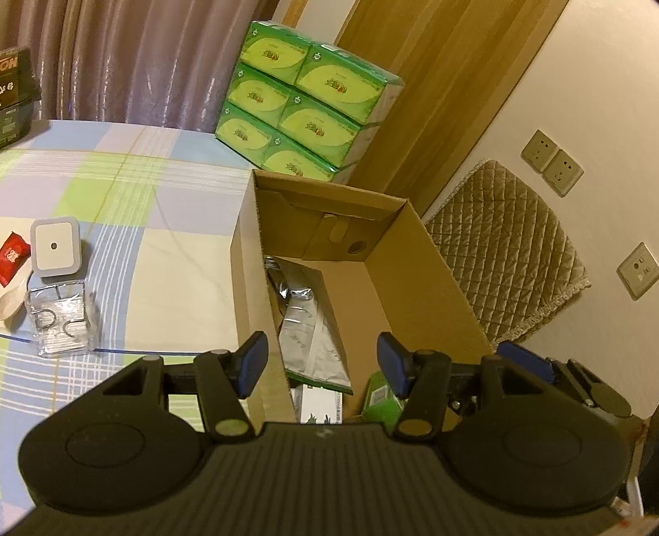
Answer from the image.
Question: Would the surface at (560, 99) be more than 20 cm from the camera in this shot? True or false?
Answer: true

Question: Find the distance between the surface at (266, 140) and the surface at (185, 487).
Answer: 53.8 cm

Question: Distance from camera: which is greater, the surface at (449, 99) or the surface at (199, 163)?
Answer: the surface at (449, 99)

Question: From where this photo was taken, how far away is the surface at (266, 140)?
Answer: 50.5 cm

